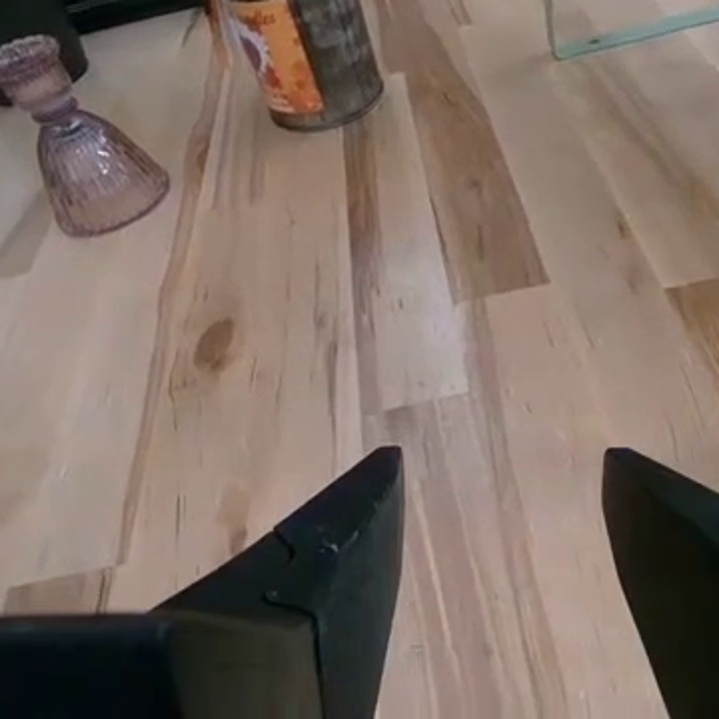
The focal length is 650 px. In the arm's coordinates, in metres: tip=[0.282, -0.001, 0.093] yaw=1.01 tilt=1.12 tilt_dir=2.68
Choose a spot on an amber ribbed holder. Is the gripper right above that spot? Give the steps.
Amber ribbed holder: at (106, 182)
Going straight down, the gripper lands at: (566, 676)
Error right in the picture ~ -0.227 m
Error up in the picture ~ 0.262 m
Picture right, in the arm's axes = (cos(yaw), sin(yaw)) = (cos(1.01), sin(1.01)) = (0.532, 0.847)
Picture up, in the arm's axes = (-sin(yaw), cos(yaw)) = (-0.847, 0.532)
Move = error right * picture right + error up * picture up = -0.227 * (0.532, 0.847) + 0.262 * (-0.847, 0.532) = (-0.343, -0.053) m
New position = tip + move = (0.282, -0.001) + (-0.343, -0.053) = (-0.061, -0.054) m
Length of the move = sqrt((-0.343)**2 + (-0.053)**2) = 0.347 m
Lined up (within 0.02 m)? 0.347 >= 0.02, so no
